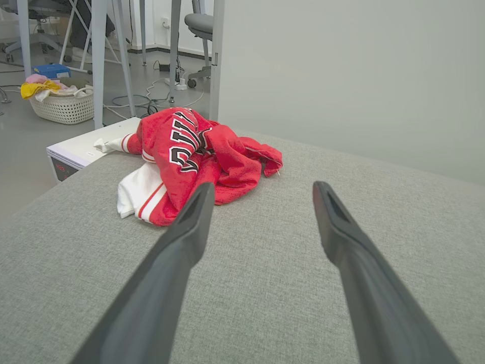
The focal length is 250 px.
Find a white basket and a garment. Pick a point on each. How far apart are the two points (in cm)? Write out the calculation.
White basket: at (65, 109), depth ≈ 111.6 cm
Garment: at (168, 175), depth ≈ 26.3 cm
Gap in the image plane ≈ 83.2 cm
Depth gap = 111.6 − 26.3 = 85.3 cm
Straight-line distance = √(gap in the image plane² + depth gap²) = √(83.2² + 85.3²) = 119.2 cm
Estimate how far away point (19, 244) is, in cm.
23.3
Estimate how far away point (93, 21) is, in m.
0.855
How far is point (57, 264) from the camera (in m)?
0.217
